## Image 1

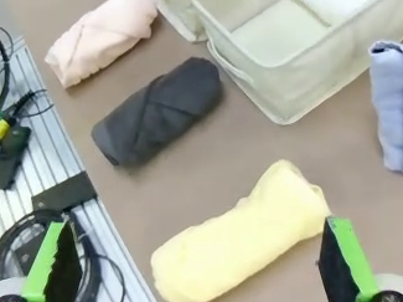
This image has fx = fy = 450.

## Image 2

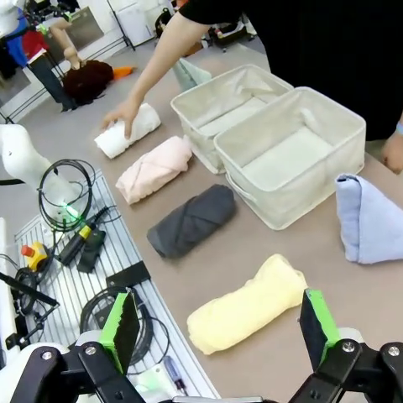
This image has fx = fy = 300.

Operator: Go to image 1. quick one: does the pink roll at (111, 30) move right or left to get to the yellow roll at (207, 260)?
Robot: right
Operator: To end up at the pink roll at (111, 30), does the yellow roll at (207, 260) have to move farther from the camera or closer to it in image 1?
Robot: farther
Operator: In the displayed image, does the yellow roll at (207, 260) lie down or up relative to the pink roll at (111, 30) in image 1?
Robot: down
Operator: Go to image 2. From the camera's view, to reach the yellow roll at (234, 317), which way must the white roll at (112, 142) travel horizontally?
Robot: right
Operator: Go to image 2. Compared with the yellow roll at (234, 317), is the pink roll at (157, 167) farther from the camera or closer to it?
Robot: farther
